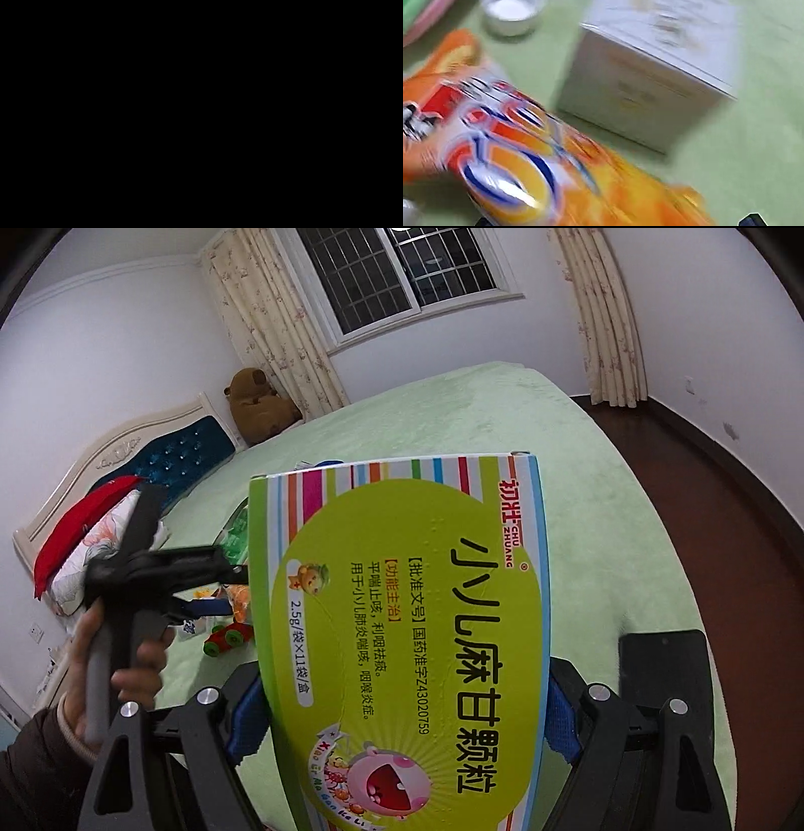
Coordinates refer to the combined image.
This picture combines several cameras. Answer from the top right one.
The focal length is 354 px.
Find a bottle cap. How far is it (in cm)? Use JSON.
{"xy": [513, 5], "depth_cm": 17.4}
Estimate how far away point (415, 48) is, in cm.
14.9
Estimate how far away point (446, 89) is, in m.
0.112
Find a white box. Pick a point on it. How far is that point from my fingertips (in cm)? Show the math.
Where the fingertips would meet: at (621, 225), depth ≈ 13.1 cm
White box: at (654, 51), depth ≈ 11.2 cm
Forward = object depth − fingertip depth = 11.2 − 13.1 = -1.9 cm
Right of the fingertips ≈ 1.1 cm
Down from the fingertips ≈ -6.1 cm
Distance = √(forward² + right² + down²) = √((-1.9)² + 1.1² + (-6.1)²) = 6.5 cm
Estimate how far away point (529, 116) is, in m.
0.112
